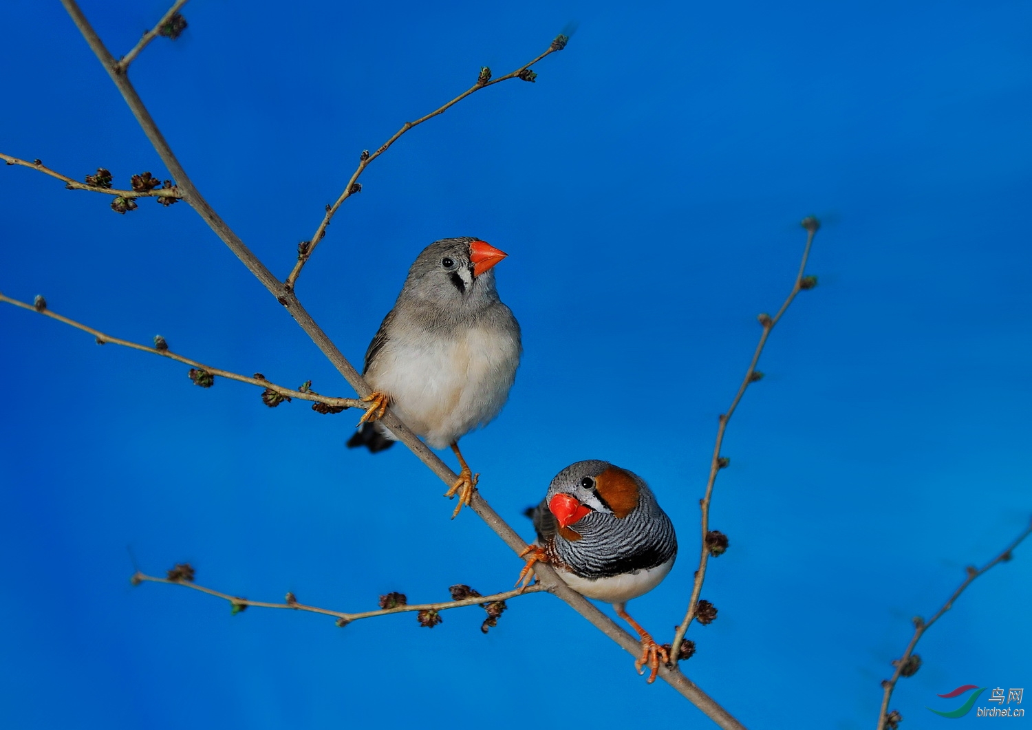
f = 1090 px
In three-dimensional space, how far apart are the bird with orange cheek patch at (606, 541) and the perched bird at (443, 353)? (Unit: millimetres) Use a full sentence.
Going straight from the bird with orange cheek patch at (606, 541) to the perched bird at (443, 353) covers 64 millimeters.
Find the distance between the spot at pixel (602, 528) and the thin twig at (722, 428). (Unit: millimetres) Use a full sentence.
Going straight from the spot at pixel (602, 528) to the thin twig at (722, 428) covers 51 millimeters.
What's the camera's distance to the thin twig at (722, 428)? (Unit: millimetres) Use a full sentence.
The camera sees the thin twig at (722, 428) at a depth of 232 millimeters.
